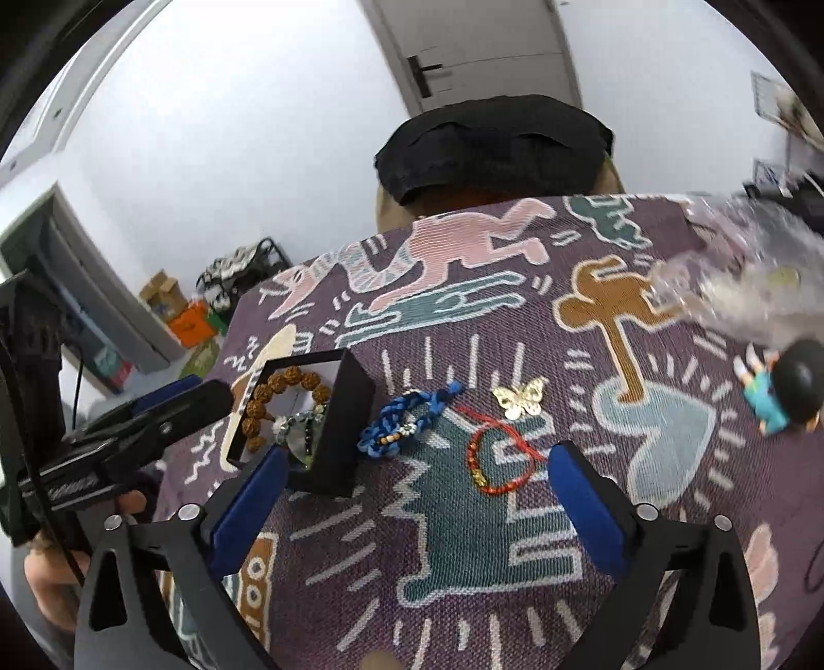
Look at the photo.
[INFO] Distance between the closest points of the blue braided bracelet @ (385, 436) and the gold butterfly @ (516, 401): 3 centimetres
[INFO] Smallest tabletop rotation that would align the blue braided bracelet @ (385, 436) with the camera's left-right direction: 41°
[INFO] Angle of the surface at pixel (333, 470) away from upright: 0°
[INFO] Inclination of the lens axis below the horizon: 42°
